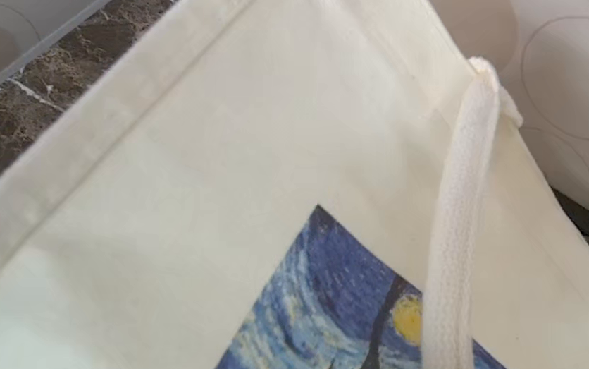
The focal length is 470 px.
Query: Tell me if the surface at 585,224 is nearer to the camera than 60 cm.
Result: Yep.
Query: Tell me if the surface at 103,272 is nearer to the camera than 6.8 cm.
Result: Nope.
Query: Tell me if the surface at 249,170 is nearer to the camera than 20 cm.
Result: Yep.
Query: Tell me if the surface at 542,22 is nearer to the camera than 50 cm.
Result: Yep.
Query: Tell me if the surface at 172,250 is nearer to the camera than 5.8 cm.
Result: Nope.
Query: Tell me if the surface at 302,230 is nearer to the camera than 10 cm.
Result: Nope.
